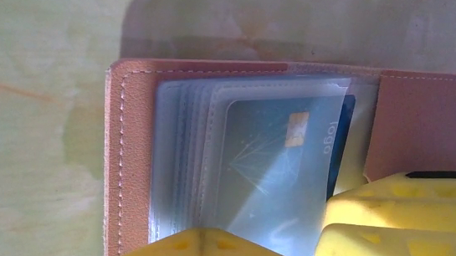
[request] In which lateral direction, left or right, does the card holder located at column 412, row 98 sit relative to the gripper?
[reply] right
[request] find the forward offset of the card holder located at column 412, row 98 from the fingertips along the approach axis
[reply] approximately 5.2 centimetres
[request] Up or down, and how much, to bring the fingers in line with the card holder located at column 412, row 98 in the wrist camera picture?
[reply] 1.7 centimetres up
